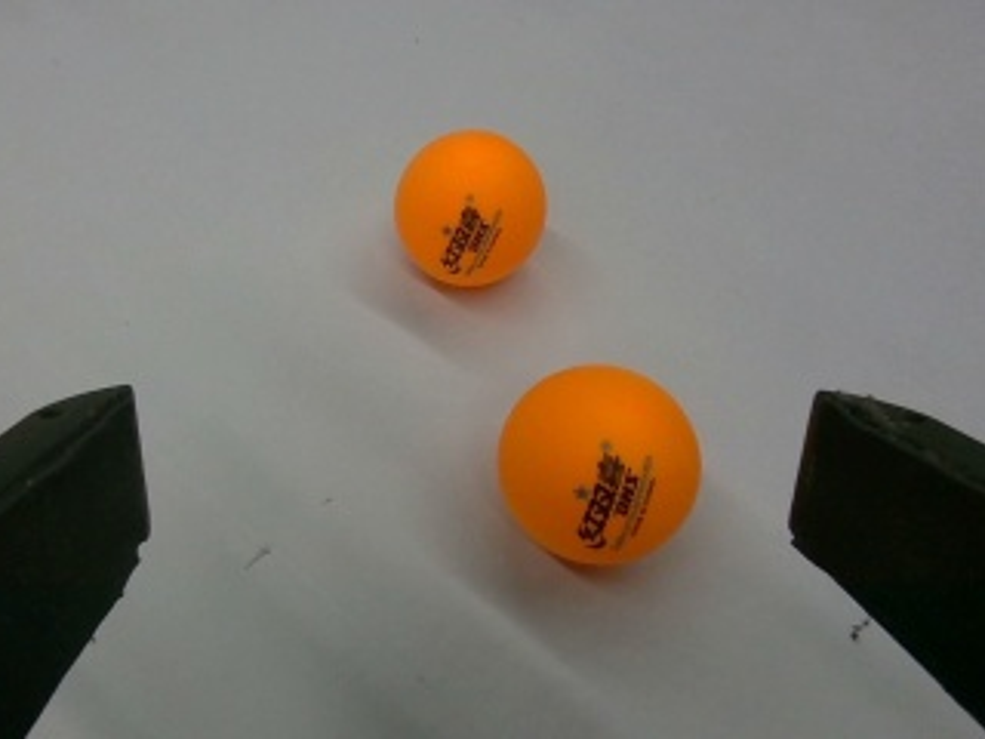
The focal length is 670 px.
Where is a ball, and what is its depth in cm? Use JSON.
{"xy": [601, 454], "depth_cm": 11.8}
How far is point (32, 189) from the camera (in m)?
0.204
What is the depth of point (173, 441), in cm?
15.9
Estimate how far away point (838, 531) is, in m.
0.083
